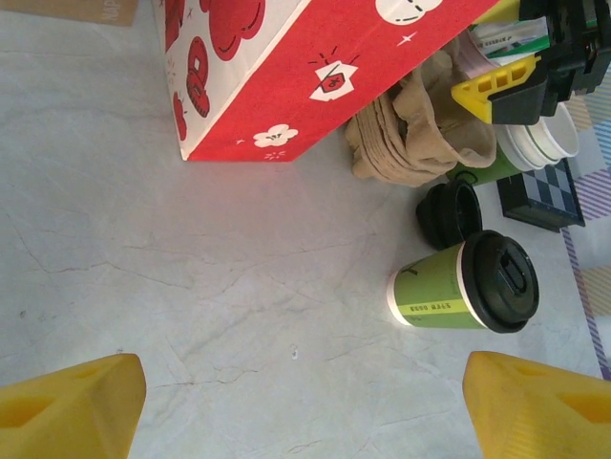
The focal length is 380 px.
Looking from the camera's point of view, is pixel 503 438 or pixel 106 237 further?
pixel 106 237

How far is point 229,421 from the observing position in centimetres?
27.2

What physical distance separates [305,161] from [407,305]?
17.6cm

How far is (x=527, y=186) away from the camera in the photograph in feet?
1.834

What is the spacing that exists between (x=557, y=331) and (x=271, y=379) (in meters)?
0.499

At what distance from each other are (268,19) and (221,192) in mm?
159

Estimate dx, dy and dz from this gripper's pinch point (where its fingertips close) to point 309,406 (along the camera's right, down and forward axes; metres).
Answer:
(0.007, 0.111, 0.217)

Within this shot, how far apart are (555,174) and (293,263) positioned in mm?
540

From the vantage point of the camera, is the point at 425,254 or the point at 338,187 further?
the point at 425,254

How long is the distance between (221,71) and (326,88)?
6.9 centimetres

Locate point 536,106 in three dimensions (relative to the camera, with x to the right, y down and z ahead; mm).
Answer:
(174, -92, 274)

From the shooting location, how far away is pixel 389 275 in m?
0.404

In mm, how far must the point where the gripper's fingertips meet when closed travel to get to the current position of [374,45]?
196

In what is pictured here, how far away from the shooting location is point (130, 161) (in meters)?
0.285

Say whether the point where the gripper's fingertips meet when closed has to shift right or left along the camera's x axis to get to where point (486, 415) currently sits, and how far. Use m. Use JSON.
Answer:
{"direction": "right", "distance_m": 0.041}

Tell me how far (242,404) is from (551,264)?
1.907ft

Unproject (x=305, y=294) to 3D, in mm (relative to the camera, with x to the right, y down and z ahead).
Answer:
(5, 57, 339)

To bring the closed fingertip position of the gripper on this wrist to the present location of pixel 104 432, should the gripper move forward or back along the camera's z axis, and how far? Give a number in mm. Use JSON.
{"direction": "back", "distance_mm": 17}

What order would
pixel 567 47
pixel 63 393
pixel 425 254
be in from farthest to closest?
pixel 425 254 → pixel 567 47 → pixel 63 393

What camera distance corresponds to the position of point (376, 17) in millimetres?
194

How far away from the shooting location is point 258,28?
7.79 inches

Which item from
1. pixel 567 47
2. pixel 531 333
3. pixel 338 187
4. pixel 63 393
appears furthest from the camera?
pixel 531 333

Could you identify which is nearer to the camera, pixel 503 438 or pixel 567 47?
pixel 503 438

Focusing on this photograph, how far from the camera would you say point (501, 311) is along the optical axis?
29.6 centimetres

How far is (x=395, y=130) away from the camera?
0.345m

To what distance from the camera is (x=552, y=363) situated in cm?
53.7

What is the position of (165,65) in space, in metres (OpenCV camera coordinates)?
(-0.116, -0.143, 0.322)
